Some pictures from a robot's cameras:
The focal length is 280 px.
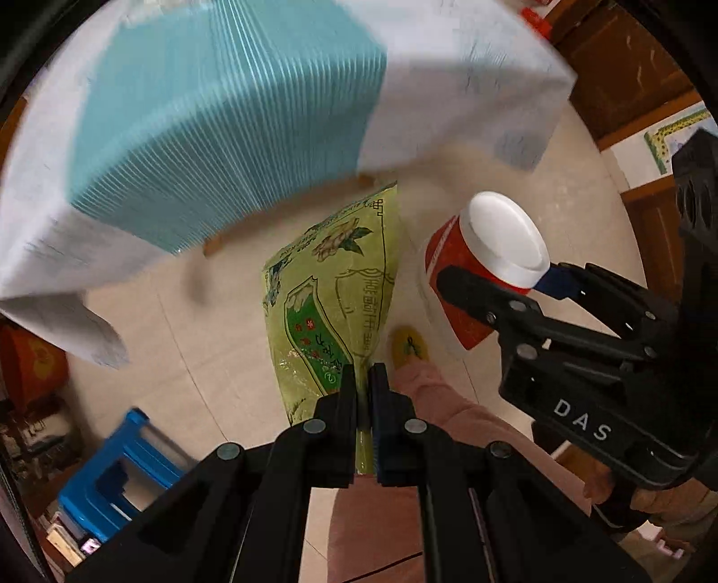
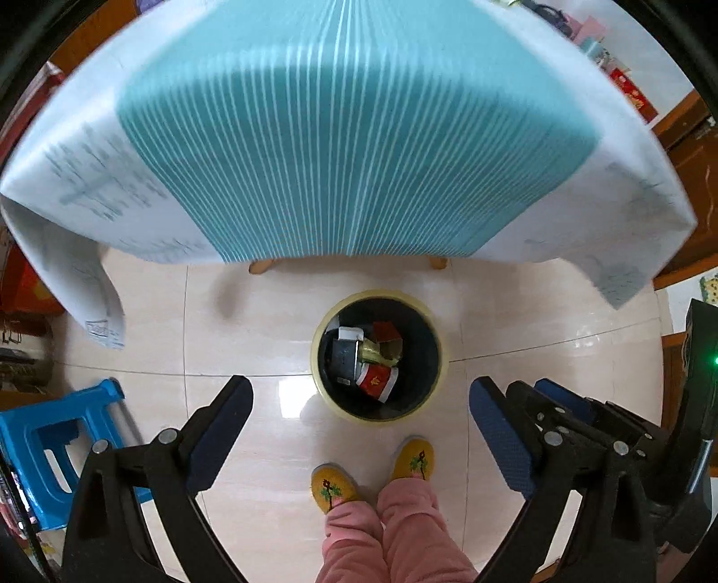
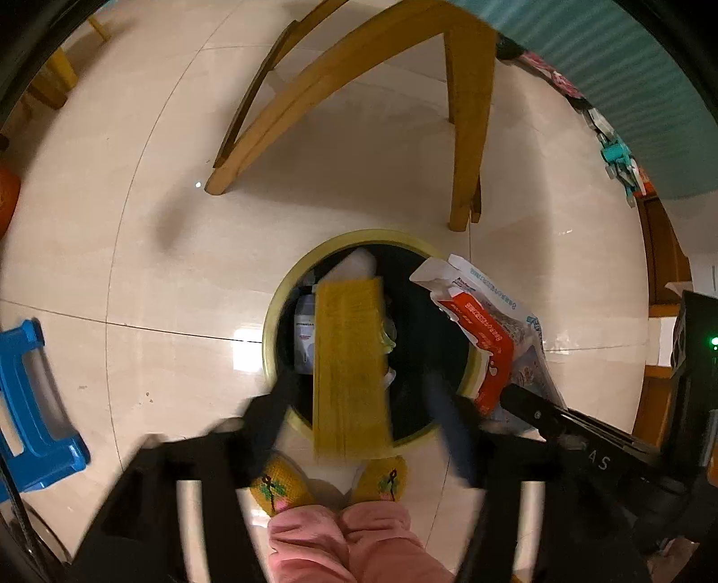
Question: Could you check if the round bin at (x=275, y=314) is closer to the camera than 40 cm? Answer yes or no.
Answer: Yes.

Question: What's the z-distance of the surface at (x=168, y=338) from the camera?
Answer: About 43.0 cm.

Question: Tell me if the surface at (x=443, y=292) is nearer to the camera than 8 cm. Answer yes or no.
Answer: No.

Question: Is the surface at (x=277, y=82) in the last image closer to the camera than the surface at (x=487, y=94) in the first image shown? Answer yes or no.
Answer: No.

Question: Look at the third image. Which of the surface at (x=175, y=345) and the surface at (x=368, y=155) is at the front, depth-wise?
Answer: The surface at (x=175, y=345).

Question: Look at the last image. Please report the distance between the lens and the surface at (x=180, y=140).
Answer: About 43.5 cm.

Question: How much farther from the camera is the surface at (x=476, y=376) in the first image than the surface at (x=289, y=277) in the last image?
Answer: 58.3 cm.

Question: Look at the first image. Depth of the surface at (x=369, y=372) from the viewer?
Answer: About 10.6 cm.

